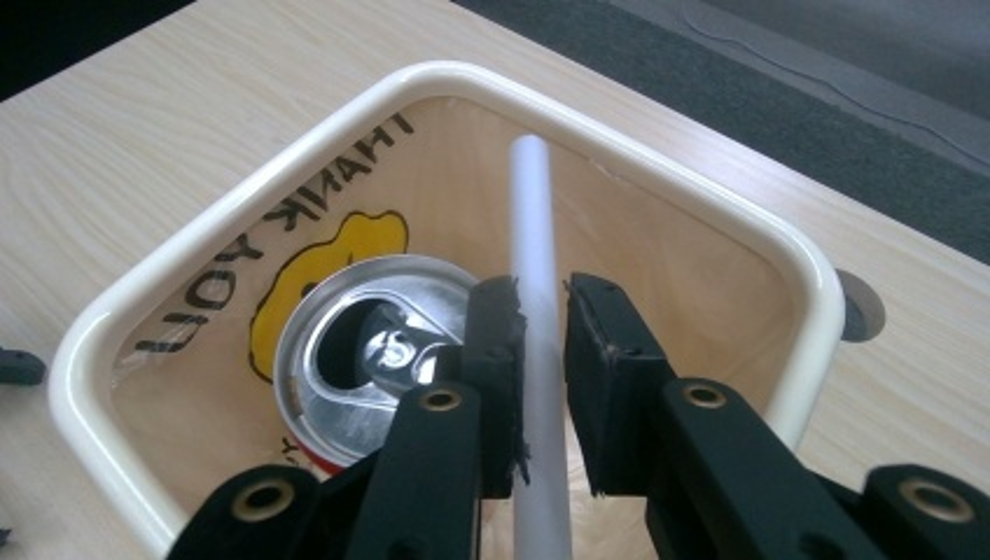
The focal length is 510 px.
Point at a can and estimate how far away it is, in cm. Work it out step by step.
Position in the image: (372, 323)
Opposite edges: (294, 435), (430, 257)
Span in the image = √((430 - 294)² + (435 - 257)²) = 224 px
Actual span ≈ 4.4 cm
Depth = focal length · actual span / span in the image = 510 · 4.4 / 224 = 10.0 cm
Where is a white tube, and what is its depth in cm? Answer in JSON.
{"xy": [540, 507], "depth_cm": 7.9}
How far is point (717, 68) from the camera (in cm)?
135.7
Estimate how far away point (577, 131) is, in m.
0.160
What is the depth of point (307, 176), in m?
0.159
